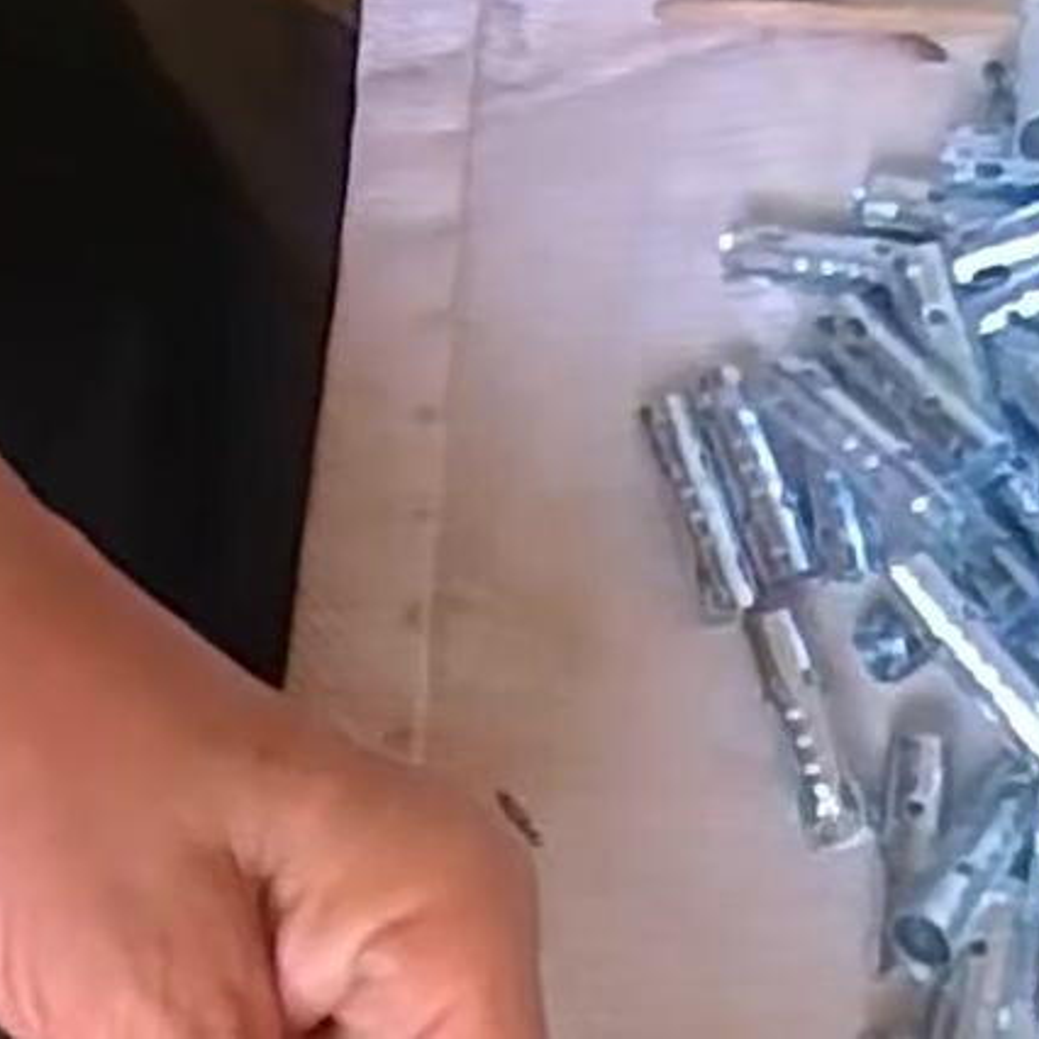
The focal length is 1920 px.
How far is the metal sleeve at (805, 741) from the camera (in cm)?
30.8
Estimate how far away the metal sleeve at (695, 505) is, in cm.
31.9
